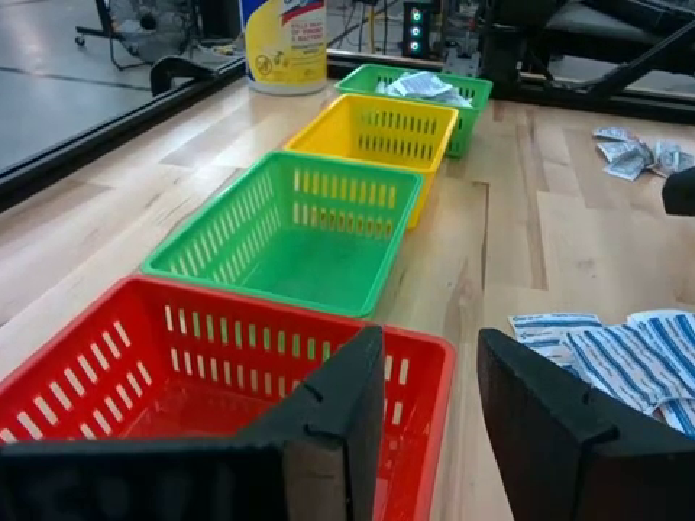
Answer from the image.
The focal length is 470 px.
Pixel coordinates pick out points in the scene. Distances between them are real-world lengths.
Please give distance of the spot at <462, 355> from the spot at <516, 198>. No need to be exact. Between the spot at <462, 355> and the spot at <516, 198>, the distance is 22 centimeters.
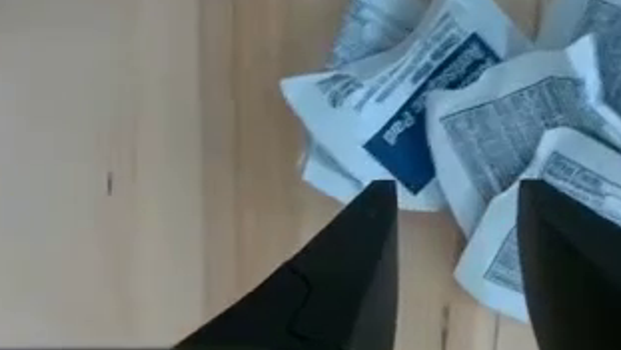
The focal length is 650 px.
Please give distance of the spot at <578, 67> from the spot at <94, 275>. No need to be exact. Between the spot at <578, 67> and the spot at <94, 275>, the distance is 14 centimeters.
